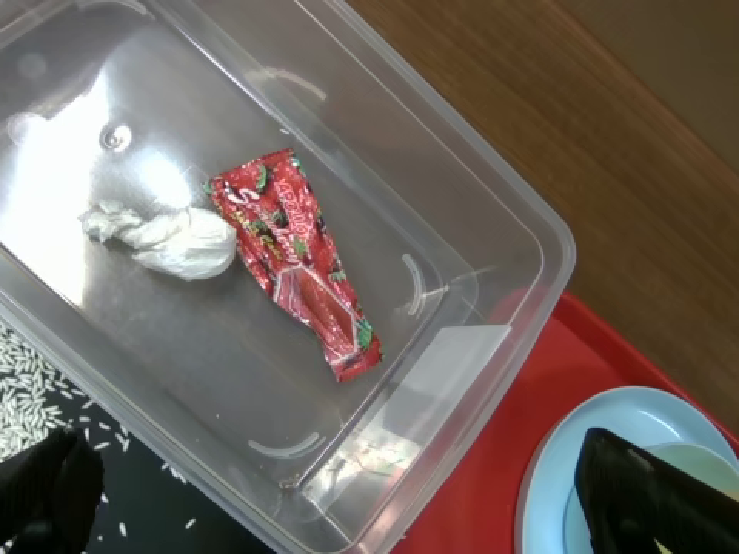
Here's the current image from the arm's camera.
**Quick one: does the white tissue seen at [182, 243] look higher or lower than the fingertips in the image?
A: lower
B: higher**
B: higher

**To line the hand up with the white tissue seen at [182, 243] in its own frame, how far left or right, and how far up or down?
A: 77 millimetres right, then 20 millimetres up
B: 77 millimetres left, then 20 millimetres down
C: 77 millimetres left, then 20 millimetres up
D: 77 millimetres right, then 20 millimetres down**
B: 77 millimetres left, then 20 millimetres down

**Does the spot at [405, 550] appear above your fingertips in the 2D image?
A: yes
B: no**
B: no

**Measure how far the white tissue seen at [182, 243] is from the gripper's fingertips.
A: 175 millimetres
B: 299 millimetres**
A: 175 millimetres

